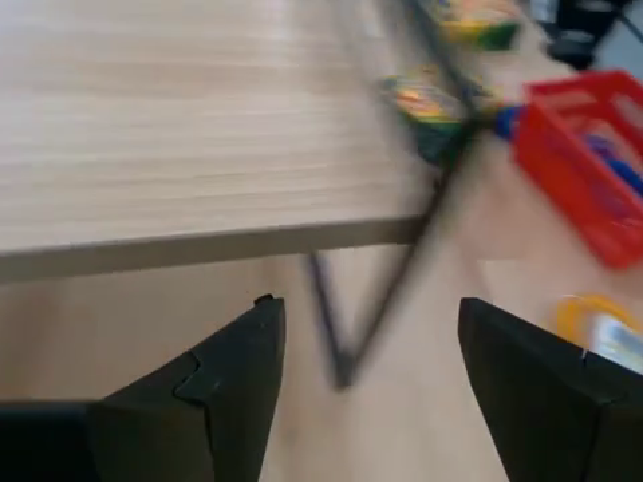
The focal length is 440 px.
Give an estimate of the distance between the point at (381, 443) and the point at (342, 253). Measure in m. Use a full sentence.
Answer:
Taking depth into account, the point at (381, 443) and the point at (342, 253) are 0.112 meters apart.
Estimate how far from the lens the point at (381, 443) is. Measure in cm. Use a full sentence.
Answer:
In this image, the depth of the point at (381, 443) is roughly 21.0 centimeters.
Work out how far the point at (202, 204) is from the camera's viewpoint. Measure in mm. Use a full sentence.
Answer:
From where the picture was taken, the point at (202, 204) is about 100 millimeters away.
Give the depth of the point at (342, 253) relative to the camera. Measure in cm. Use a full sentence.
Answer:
In this image, the depth of the point at (342, 253) is roughly 27.3 centimeters.
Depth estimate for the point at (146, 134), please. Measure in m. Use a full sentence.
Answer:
The z-distance from the camera to the point at (146, 134) is 0.108 meters.
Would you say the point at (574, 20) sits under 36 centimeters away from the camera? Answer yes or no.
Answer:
no
